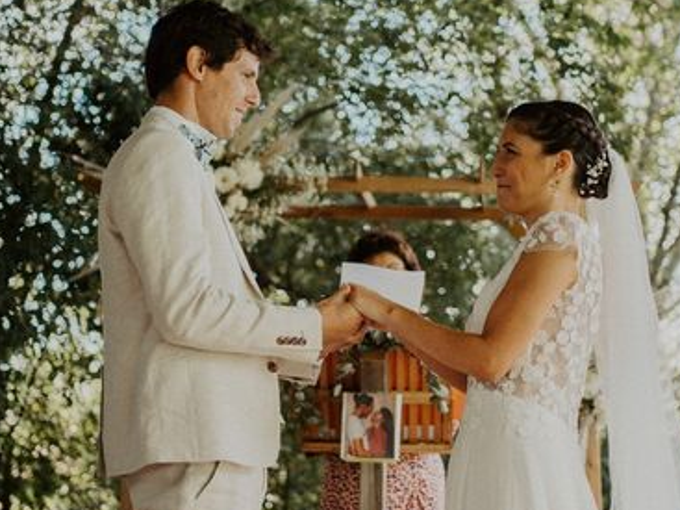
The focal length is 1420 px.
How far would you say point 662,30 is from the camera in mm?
8848

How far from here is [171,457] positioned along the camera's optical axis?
253cm

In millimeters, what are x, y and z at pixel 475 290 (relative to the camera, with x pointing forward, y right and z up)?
(7965, 758, -197)

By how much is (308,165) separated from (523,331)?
3.01m

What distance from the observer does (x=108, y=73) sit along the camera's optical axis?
23.9 ft

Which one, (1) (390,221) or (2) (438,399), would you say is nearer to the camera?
(2) (438,399)

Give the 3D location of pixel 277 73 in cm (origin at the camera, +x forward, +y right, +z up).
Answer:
(771, -34, 98)

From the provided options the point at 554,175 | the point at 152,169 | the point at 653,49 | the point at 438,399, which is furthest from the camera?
the point at 653,49

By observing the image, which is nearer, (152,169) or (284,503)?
(152,169)

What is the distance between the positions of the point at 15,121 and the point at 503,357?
4.84 meters

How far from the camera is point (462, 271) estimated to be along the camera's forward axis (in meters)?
7.91

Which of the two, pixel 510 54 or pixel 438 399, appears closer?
pixel 438 399

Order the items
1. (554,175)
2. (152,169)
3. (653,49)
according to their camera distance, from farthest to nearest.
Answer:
(653,49)
(554,175)
(152,169)

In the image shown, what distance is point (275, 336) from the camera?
2606 mm

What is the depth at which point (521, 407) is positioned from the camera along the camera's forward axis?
9.77 feet

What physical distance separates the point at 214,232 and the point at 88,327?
4.79 metres

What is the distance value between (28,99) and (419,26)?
2.19 meters

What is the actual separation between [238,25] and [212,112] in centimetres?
18

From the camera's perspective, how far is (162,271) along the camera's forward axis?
2.54 metres

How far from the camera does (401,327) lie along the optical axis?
2947mm

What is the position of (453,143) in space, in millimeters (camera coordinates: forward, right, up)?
(8025, 637, 626)

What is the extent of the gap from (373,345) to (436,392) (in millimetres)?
625

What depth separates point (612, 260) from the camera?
3.27 metres
